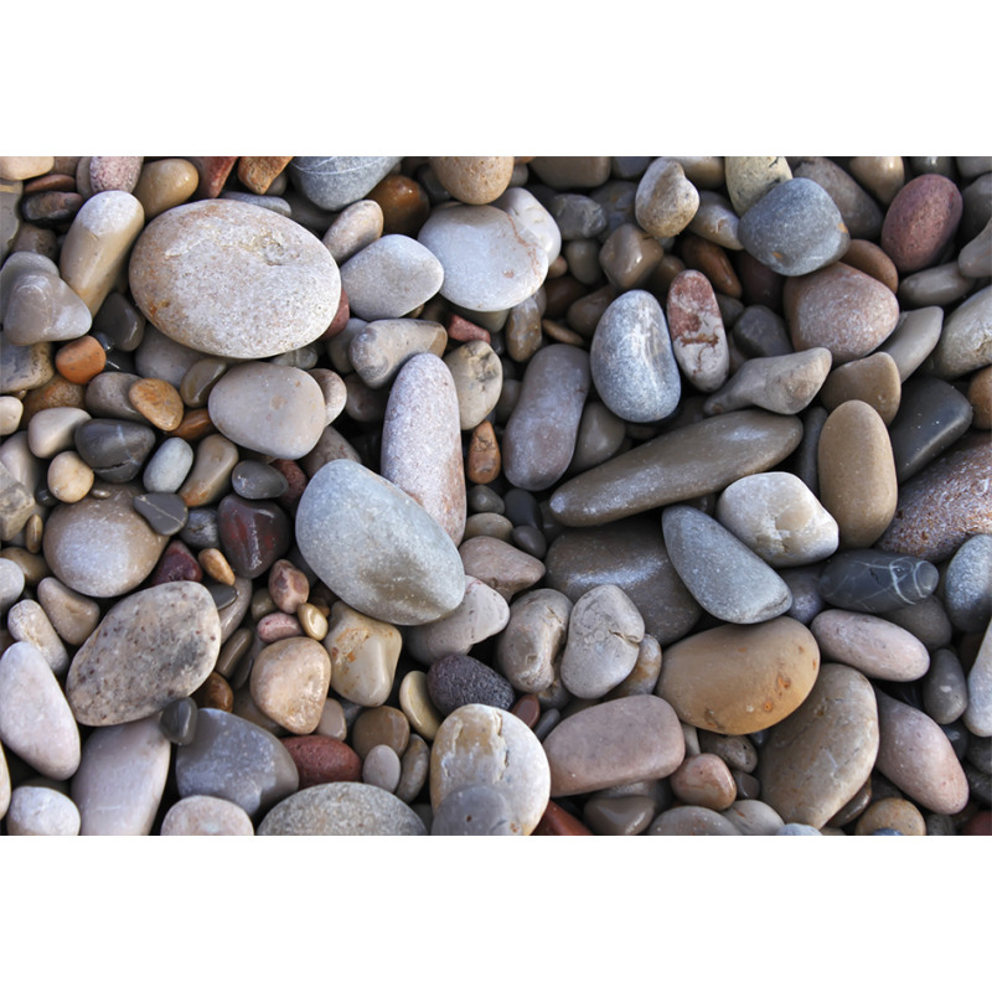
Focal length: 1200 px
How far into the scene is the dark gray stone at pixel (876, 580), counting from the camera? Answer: Approx. 41.7 centimetres
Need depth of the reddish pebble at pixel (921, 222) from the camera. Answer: Approx. 46.2 centimetres
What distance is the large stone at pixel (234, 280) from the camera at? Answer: Approx. 41.5 centimetres
